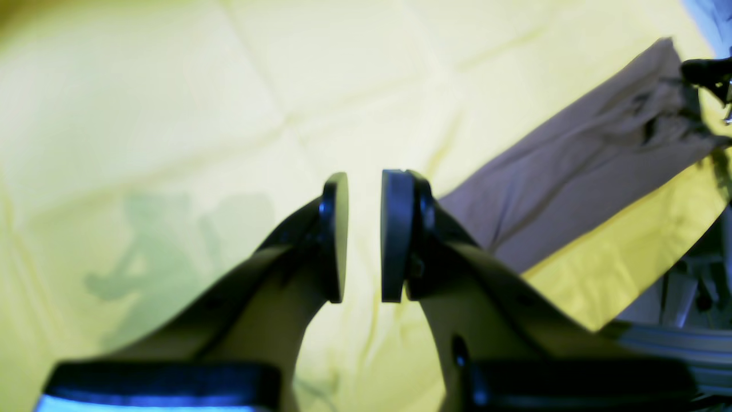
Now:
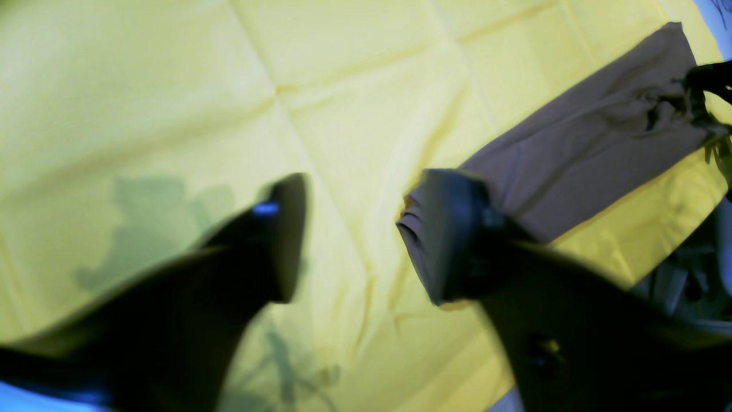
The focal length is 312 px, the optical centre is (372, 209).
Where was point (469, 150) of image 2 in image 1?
[469, 169]
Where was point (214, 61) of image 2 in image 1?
[231, 95]
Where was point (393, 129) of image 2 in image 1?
[395, 151]
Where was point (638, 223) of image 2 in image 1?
[639, 235]
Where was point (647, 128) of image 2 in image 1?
[644, 142]
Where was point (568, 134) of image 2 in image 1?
[565, 151]
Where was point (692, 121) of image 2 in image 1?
[688, 134]
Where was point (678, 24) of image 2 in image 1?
[669, 40]
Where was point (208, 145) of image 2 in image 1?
[225, 170]
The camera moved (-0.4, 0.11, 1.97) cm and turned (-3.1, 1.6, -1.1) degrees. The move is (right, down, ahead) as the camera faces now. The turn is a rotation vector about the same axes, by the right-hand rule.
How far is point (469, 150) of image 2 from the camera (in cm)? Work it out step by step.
Match in image 1: (469, 169)
Lens distortion: small
Without the rotation = (469, 169) rotated by (3.1, -1.6, 1.1) degrees = (461, 154)
Parallax in x = 461 − 469 = -8 px, too small to triangulate
Depth by eye ≈ 36.5 cm
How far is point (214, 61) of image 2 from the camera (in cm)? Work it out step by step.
Match in image 1: (231, 95)
Lens distortion: small
Without the rotation = (231, 95) rotated by (3.1, -1.6, 1.1) degrees = (220, 71)
Parallax in y = 71 − 61 = 10 px
Pixels from centre = 71 − 209 = -138 px
Depth = (focal length × move down − pixels from centre × move ahead) / parallax = (312 × 0.11 − (-138) × 1.97) / 10 = (34.32 − (-271.86)) / 10 = 306.18 / 10 = 30.6 cm
